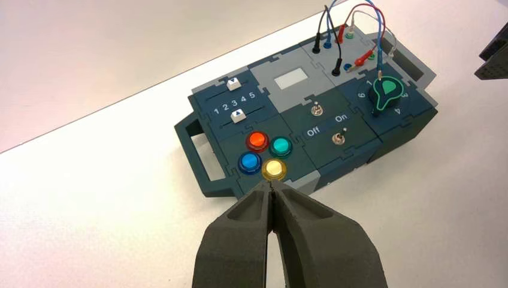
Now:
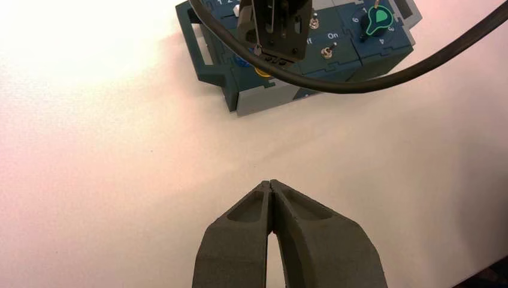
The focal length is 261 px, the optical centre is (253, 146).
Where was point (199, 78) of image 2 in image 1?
[206, 196]
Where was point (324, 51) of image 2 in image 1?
[335, 137]
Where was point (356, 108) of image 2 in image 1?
[390, 184]
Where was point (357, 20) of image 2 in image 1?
[363, 94]
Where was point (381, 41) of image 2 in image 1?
[397, 111]
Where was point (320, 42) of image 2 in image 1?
[328, 129]
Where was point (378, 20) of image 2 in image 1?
[386, 91]
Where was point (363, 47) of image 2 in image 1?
[379, 123]
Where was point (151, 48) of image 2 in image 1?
[160, 163]
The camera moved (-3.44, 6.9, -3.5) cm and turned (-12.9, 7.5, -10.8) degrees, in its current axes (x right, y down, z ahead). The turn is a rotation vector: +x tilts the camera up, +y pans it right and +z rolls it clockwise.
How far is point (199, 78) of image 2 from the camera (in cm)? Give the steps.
In image 1: (206, 196)
Lens distortion: small
With the camera's turn undone = (206, 196) rotated by (12.9, -7.5, 10.8) degrees = (167, 124)
Parallax in y = 124 - 78 = 46 px
Pixels from centre = 124 - 146 = -22 px
Depth = (focal length * move down - pixels from centre * move ahead) / parallax = (261 * 6.9 - (-22) * (-3.5)) / 46 = (1800.9 - 77) / 46 = 1723.9 / 46 = 37.5 cm
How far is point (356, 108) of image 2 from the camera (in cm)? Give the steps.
In image 1: (390, 184)
Lens distortion: small
With the camera's turn undone = (390, 184) rotated by (12.9, -7.5, 10.8) degrees = (344, 145)
Parallax in y = 145 - 108 = 37 px
Pixels from centre = 145 - 146 = -1 px
Depth = (focal length * move down - pixels from centre * move ahead) / parallax = (261 * 6.9 - (-1) * (-3.5)) / 37 = (1800.9 - 3.5) / 37 = 1797.4 / 37 = 48.6 cm
